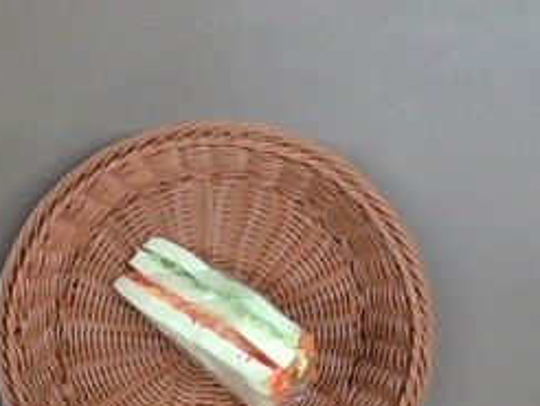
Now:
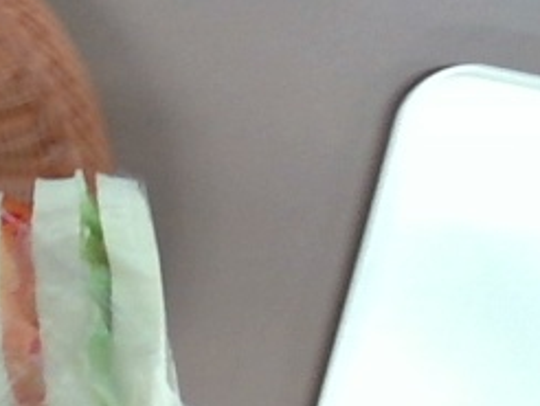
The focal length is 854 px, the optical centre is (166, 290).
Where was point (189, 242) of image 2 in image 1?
[463, 347]
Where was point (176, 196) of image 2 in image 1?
[451, 313]
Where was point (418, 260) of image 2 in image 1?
out of view
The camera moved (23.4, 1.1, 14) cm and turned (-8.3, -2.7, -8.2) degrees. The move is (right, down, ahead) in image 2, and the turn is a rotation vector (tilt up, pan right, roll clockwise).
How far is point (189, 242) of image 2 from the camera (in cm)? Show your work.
In image 1: (463, 347)
Lens distortion: small
Corrected for the turn = (463, 347) rotated by (8.3, 2.7, 8.2) degrees = (505, 269)
Shift in x = 505 - 189 = 316 px
Pixels from centre = 505 - 166 = 339 px
Depth = (focal length * move right - pixels from centre * move ahead) / shift = (854 * 23.4 - 339 * 14) / 316 = (19983.6 - 4746) / 316 = 15237.6 / 316 = 48.2 cm
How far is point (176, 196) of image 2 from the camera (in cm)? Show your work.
In image 1: (451, 313)
Lens distortion: small
Corrected for the turn = (451, 313) rotated by (8.3, 2.7, 8.2) degrees = (500, 233)
Shift in x = 500 - 176 = 324 px
Pixels from centre = 500 - 166 = 334 px
Depth = (focal length * move right - pixels from centre * move ahead) / shift = (854 * 23.4 - 334 * 14) / 324 = (19983.6 - 4676) / 324 = 15307.6 / 324 = 47.2 cm
